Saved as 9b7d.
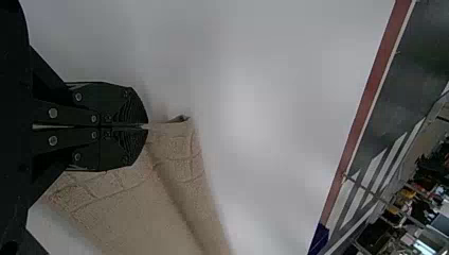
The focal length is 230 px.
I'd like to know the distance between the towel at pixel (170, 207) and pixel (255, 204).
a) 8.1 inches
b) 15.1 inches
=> a
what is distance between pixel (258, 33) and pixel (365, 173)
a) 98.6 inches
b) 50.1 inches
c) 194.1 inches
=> c
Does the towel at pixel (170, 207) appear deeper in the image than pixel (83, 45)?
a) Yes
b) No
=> a
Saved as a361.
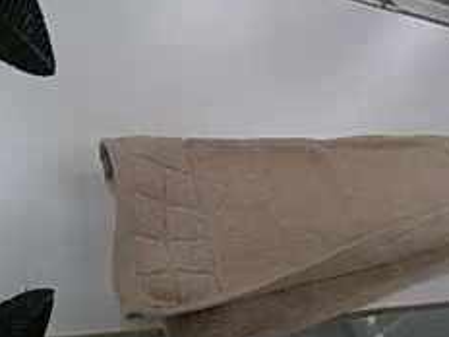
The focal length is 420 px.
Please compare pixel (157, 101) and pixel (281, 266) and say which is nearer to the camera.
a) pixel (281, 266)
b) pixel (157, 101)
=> a
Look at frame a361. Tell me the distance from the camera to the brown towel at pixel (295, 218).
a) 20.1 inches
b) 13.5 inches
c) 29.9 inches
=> b
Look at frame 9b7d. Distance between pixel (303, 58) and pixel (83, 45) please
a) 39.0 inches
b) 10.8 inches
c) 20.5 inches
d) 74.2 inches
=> b
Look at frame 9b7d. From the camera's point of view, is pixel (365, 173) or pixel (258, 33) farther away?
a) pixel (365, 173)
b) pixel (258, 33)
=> a
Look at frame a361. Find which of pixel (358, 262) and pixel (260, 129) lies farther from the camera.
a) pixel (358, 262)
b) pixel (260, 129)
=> b
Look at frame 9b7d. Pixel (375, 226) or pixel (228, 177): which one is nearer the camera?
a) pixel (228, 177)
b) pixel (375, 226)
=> a
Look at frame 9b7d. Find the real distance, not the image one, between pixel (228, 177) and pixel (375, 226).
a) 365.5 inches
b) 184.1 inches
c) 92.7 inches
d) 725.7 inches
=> a
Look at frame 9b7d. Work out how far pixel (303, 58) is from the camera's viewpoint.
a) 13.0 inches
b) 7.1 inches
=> a
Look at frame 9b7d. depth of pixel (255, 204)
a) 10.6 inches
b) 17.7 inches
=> b
